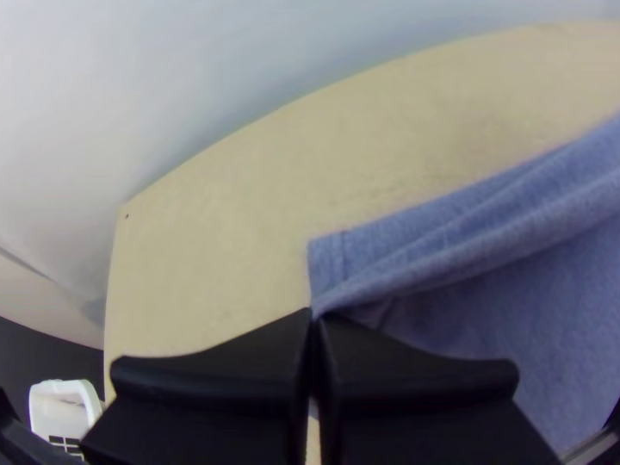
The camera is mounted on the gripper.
**What depth does the camera see the surface at (152, 203) at?
(A) 20.5 centimetres (B) 31.2 centimetres**
B

**Q: distance between the surface at (380, 341) and the surface at (199, 167)?
(A) 48.4 centimetres (B) 82.1 centimetres (C) 28.5 centimetres (D) 16.8 centimetres**
C

**Is the surface at (199, 167) at less than 10 centimetres from the camera?
(A) Yes (B) No**
B

